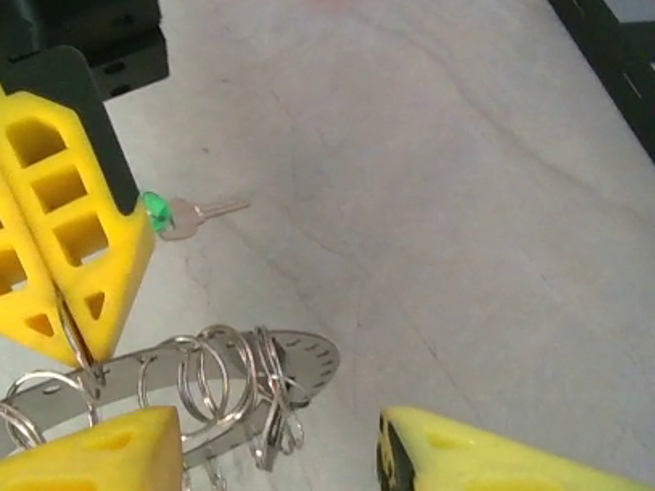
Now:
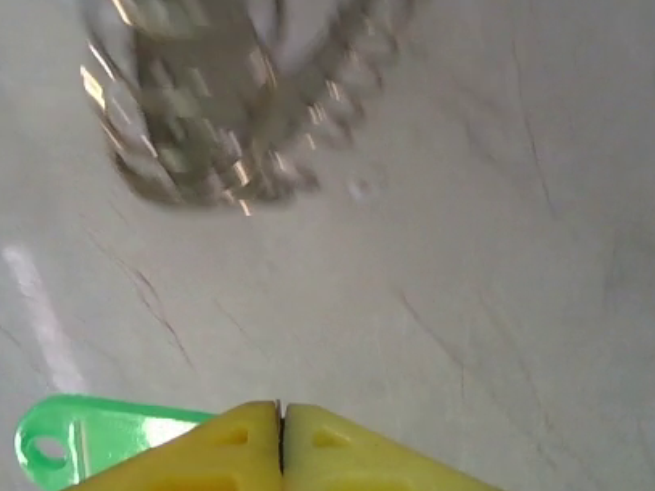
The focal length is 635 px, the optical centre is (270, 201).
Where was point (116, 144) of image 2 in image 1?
hidden
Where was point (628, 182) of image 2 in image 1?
[403, 406]
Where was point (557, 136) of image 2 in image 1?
[370, 367]
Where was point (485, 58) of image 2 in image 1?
[340, 310]
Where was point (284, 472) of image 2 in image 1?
on the gripper
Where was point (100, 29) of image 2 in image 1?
hidden
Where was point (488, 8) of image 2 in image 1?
[350, 282]
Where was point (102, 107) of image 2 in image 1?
hidden
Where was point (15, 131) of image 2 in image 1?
hidden
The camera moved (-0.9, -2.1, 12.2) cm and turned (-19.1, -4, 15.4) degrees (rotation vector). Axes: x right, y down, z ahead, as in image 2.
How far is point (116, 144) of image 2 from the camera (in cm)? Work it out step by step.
Same point in image 1: hidden, so can't triangulate
Depth by eye ≈ 20.3 cm
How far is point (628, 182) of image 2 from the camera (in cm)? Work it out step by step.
Same point in image 1: (403, 406)
Lens distortion: small
Without the rotation = (403, 406) rotated by (19.1, 4, -15.4) degrees = (465, 145)
Disparity in x = 465 - 628 = -163 px
Pixels from centre = 465 - 270 = 195 px
Depth = (focal length · move right - pixels from centre · move ahead) / disparity = (635 · (-0.9) - 195 · 12.2) / (-163) = (-571.5 - 2379) / (-163) = -2950.5 / (-163) = 18.1 cm
